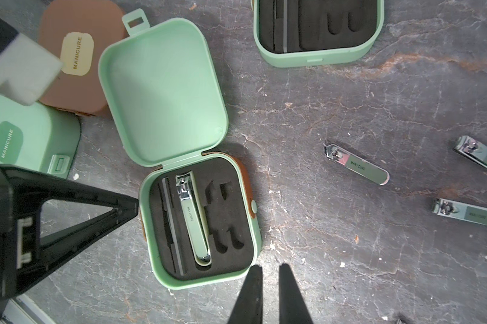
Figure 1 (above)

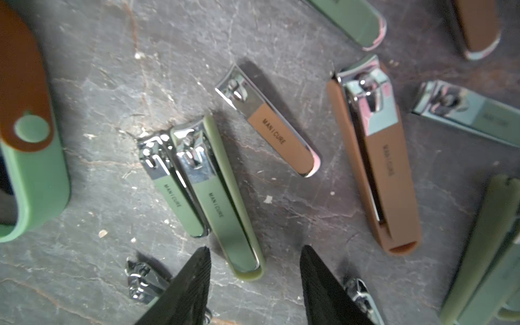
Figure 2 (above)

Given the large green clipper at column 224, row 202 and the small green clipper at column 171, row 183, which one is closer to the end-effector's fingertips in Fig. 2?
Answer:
the large green clipper
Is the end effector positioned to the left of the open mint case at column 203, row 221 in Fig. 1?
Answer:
no
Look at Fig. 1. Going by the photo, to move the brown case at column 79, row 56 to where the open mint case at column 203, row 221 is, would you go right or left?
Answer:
right
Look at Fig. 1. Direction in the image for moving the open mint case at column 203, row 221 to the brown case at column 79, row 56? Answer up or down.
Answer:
up
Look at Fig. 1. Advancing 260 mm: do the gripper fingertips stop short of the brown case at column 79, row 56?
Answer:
no
